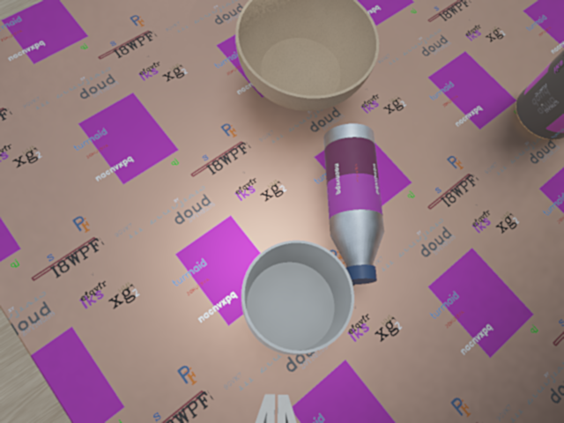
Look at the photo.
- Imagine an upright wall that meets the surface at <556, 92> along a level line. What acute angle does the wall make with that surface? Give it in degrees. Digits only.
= 0
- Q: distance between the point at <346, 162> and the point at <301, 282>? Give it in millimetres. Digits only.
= 127
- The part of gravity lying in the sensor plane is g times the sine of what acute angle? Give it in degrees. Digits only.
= 21
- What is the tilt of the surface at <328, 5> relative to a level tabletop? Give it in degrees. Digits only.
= 75
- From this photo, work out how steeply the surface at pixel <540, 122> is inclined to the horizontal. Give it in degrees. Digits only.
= 90
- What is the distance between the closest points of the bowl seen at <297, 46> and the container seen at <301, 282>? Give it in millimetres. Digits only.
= 147
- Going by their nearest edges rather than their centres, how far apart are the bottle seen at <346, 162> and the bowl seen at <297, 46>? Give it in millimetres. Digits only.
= 25
